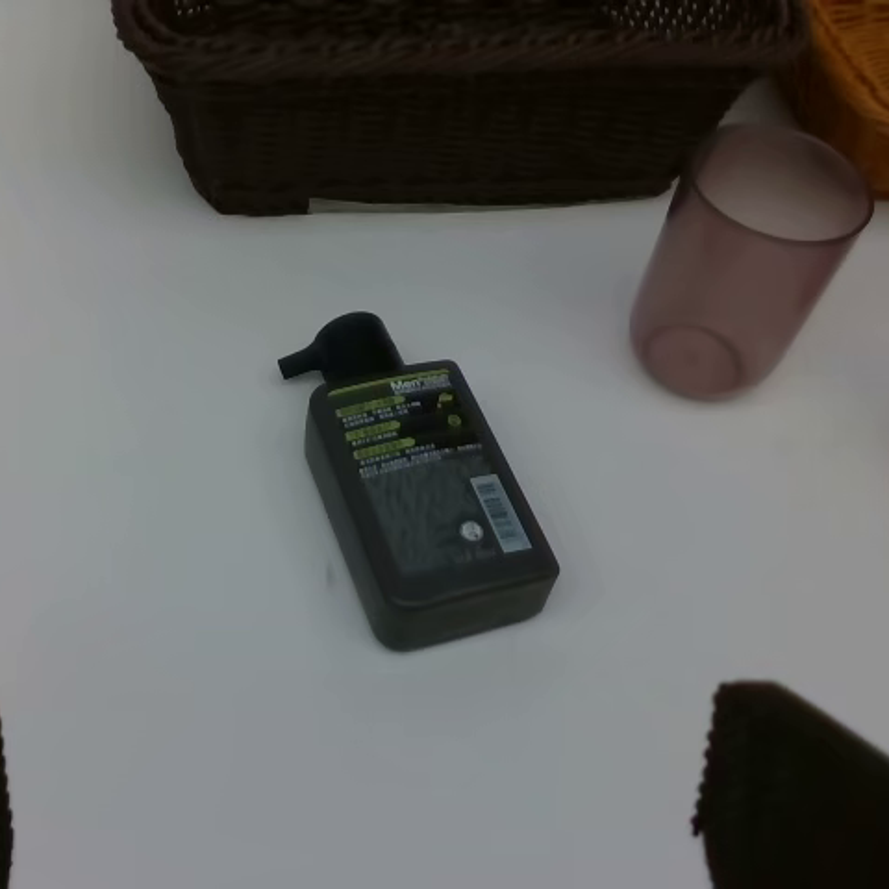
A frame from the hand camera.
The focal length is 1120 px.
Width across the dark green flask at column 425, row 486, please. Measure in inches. It's about 2.7 inches across.
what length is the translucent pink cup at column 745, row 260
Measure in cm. About 11.2 centimeters, I think.
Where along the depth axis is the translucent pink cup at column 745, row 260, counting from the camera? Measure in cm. Roughly 41.1 centimeters.
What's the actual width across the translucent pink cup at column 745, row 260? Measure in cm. roughly 6.5 centimeters
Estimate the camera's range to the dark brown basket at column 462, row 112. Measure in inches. 19.0 inches, roughly.
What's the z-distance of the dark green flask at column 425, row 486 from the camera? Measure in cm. It's roughly 39.9 centimeters from the lens.
